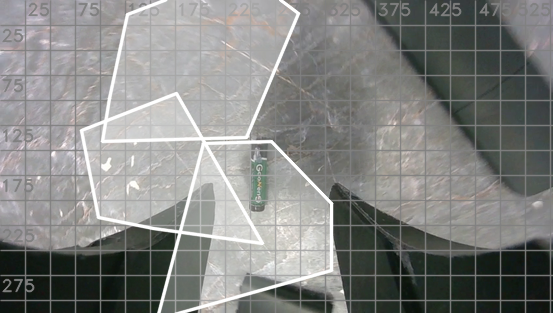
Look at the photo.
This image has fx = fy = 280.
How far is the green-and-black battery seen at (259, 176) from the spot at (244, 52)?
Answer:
about 7.3 cm
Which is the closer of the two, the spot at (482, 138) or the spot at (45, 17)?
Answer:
the spot at (482, 138)
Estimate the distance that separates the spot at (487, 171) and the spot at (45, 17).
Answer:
about 28.6 cm
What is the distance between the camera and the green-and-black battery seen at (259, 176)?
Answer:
about 17.0 cm
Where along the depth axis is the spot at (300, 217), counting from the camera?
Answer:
about 17.8 cm
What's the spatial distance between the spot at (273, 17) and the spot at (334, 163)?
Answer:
about 8.9 cm
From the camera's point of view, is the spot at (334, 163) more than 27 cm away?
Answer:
no
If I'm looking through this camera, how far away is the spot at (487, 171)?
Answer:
about 14.9 cm
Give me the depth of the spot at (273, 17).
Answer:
about 15.5 cm
